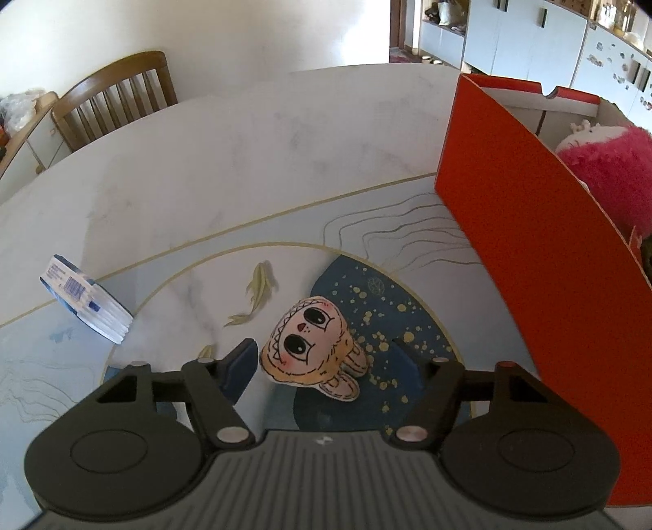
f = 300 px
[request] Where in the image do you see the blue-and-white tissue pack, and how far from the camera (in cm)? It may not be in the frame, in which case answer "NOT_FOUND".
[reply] (x=87, y=299), 14.6 cm
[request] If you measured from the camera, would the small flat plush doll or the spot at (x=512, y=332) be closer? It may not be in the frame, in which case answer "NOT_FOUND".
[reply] the small flat plush doll
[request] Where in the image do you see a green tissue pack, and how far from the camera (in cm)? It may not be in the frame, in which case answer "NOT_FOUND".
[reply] NOT_FOUND
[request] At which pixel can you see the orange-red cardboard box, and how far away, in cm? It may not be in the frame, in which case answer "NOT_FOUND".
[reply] (x=542, y=228), 12.8 cm
